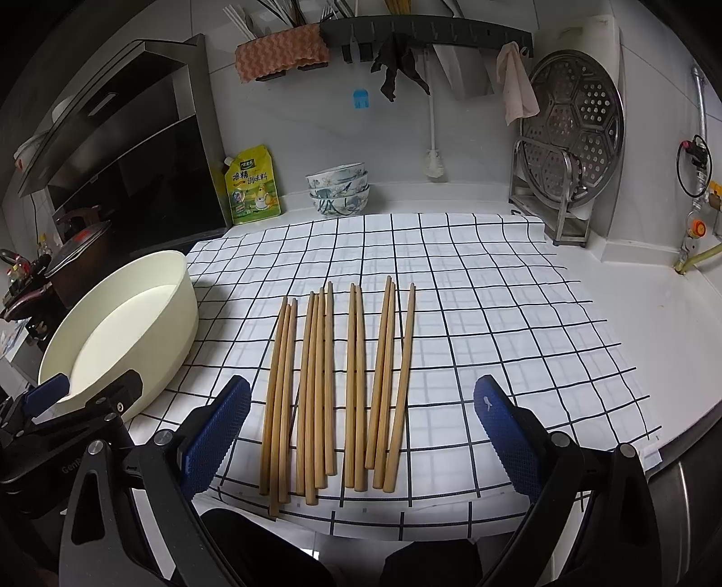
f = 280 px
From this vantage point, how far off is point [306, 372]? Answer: I'd say 9.8 in.
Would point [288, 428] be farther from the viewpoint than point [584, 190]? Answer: Nope
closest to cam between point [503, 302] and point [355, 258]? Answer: Point [503, 302], I think.
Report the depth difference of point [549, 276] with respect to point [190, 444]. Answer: Point [549, 276] sits 10.1 in further back.
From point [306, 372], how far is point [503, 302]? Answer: My estimate is 9.1 in.
